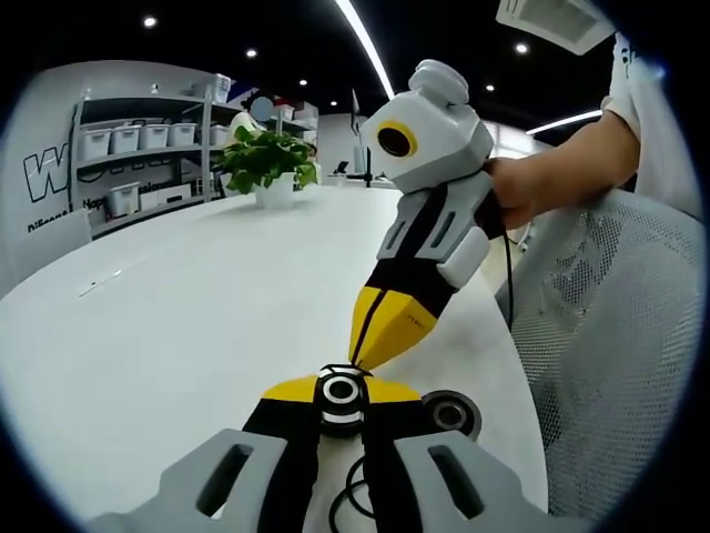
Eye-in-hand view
Is point (397, 233) more distant from the camera than 10 centimetres? Return a boolean.
=> True
Compute the depth of point (199, 441) in camera coordinates.
=> Approximately 8.6 centimetres
Which is closer to where the photo was taken from, point (336, 222) or point (503, 390)?
=> Point (503, 390)
Which is closer to the camera if you compare point (182, 277) and point (224, 104)?
=> Point (182, 277)
At what distance from the camera does point (263, 260) appear?
=> Approximately 33.9 centimetres
